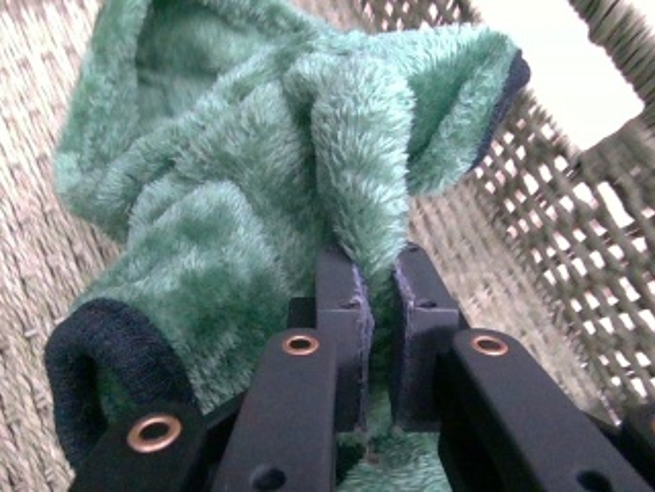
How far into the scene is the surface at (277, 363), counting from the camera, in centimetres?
about 6.7 cm
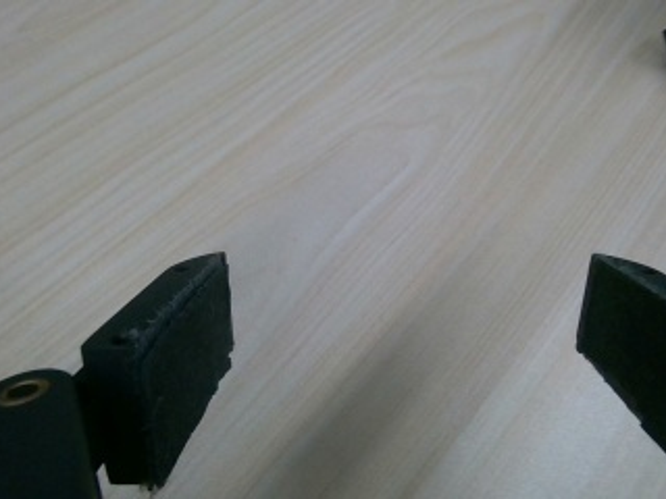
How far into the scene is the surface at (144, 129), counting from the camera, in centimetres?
about 20.6 cm
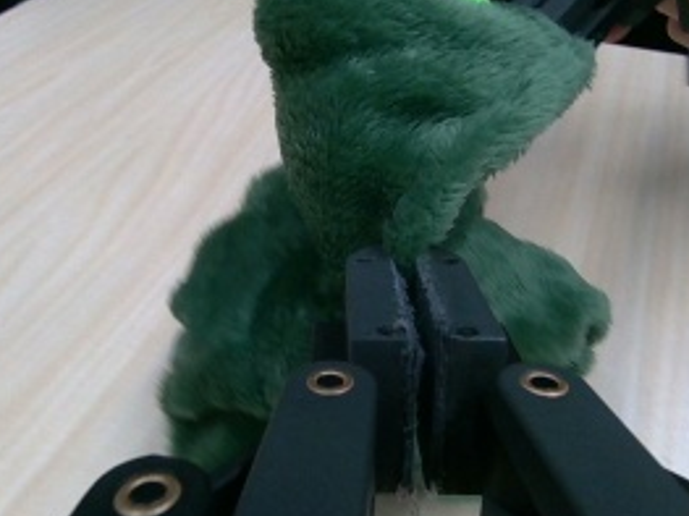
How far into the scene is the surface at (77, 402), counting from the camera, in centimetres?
about 21.2 cm
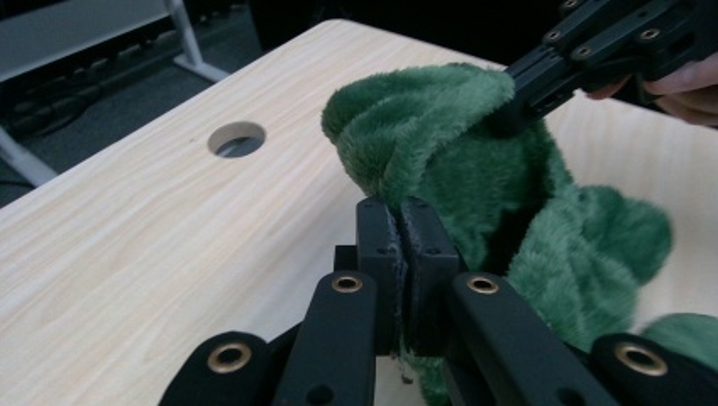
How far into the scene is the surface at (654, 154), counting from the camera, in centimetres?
about 30.7 cm
